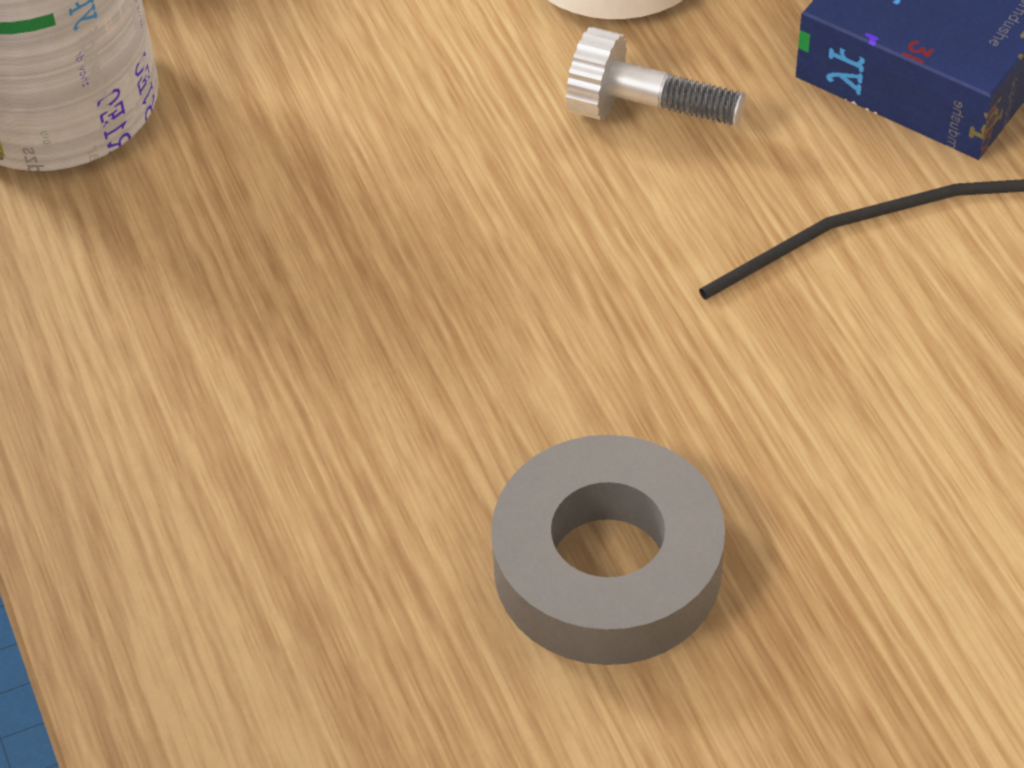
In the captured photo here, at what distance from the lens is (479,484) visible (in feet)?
2.272

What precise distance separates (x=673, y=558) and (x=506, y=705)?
6.1 centimetres

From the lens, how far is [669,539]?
2.152ft

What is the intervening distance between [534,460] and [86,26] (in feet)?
0.650

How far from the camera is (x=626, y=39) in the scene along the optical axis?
0.803 metres

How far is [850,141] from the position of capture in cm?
77.1

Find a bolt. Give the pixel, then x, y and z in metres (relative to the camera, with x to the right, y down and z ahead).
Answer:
(639, 84), at (0.041, -0.097, 0.764)

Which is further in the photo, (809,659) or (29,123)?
(29,123)

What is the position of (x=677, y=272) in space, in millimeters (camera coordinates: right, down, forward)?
(52, -35, 739)

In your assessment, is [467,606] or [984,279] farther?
[984,279]

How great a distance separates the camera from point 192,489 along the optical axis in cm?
69.4

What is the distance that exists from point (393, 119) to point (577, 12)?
0.247 feet

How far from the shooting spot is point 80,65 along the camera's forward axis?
28.95 inches

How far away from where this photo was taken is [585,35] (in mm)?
764

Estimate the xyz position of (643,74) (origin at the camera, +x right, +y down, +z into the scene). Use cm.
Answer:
(4.3, -10.1, 76.4)

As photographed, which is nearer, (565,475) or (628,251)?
(565,475)

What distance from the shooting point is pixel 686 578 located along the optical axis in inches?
25.51

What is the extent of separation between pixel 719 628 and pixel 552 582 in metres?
0.050
